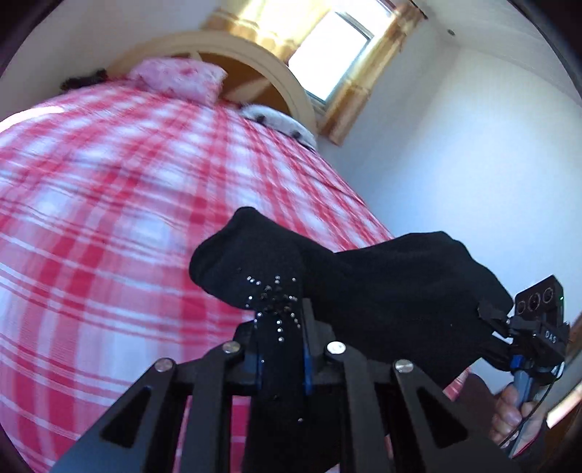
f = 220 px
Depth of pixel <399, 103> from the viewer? 169.3 cm
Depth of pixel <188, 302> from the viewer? 21.0 cm
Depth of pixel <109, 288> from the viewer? 16.7 cm
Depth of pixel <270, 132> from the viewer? 115.9 cm
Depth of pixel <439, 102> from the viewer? 135.6 cm
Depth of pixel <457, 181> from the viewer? 126.9 cm
